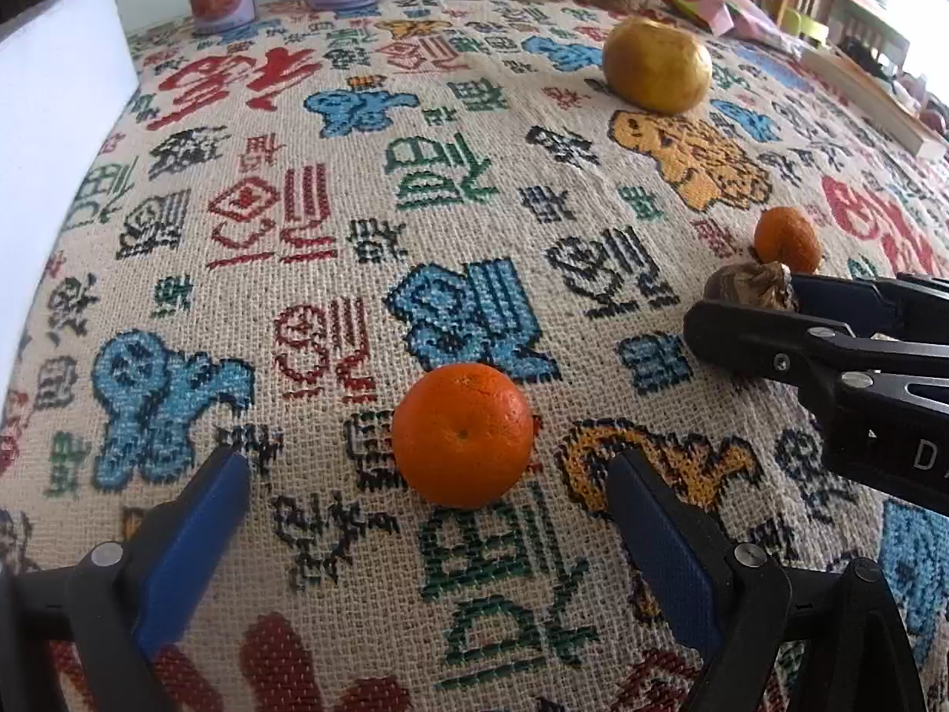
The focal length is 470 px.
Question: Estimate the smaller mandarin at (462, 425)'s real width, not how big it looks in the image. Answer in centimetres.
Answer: 3.2 cm

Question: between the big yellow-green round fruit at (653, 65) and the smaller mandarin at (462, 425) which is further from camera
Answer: The big yellow-green round fruit

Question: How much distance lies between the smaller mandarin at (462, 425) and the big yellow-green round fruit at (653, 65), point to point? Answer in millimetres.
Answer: 229 mm

